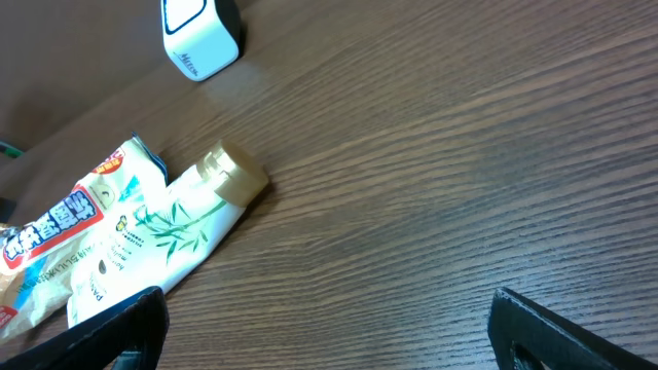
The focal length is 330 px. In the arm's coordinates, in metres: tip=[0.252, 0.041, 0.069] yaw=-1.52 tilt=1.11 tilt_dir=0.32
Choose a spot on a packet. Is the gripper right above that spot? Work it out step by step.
Packet: pixel (46, 247)
Where the gripper would land: (411, 349)
Offset right in the picture ≈ -0.307 m
Offset up in the picture ≈ 0.097 m
Picture right, in the arm's axes = (cos(yaw), sin(yaw)) = (cos(-1.52), sin(-1.52)) = (0.051, -0.999)
Picture up, in the arm's axes = (-sin(yaw), cos(yaw)) = (0.999, 0.051)
Move = offset right × picture right + offset up × picture up = -0.307 × (0.051, -0.999) + 0.097 × (0.999, 0.051) = (0.081, 0.312) m
Goal = tip + move = (0.252, 0.041) + (0.081, 0.312) = (0.333, 0.353) m
Distance to move = √(0.081² + 0.312²) = 0.322 m
Lined up (within 0.02 m)? 0.322 ≥ 0.02, so no
